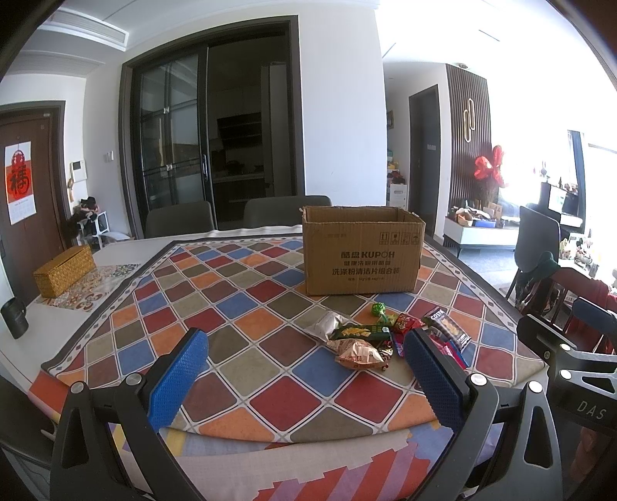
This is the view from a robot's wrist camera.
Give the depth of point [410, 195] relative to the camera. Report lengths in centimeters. 348.9
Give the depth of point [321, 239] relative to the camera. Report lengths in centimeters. 41.9
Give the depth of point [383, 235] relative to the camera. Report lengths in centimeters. 41.2
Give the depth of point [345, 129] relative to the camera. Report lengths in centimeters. 143.9
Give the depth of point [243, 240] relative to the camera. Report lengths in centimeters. 81.7
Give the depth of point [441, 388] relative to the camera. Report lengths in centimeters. 6.5
